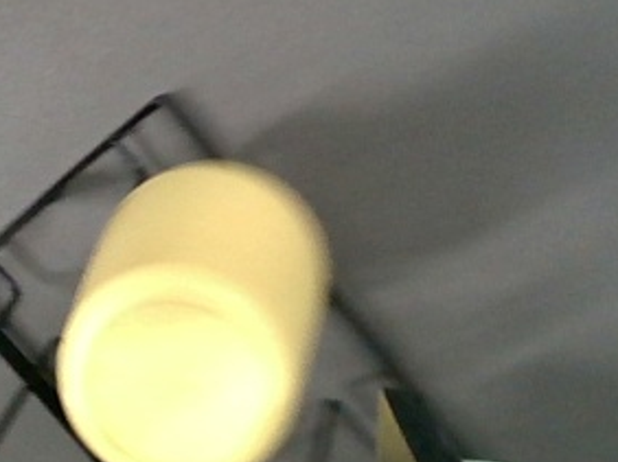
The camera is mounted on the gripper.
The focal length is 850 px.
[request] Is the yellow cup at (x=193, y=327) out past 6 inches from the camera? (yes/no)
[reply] yes
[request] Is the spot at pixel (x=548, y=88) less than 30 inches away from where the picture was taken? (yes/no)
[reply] yes
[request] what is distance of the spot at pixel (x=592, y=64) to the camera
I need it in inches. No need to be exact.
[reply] 13
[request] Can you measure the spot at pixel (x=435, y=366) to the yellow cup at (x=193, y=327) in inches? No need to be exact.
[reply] 7
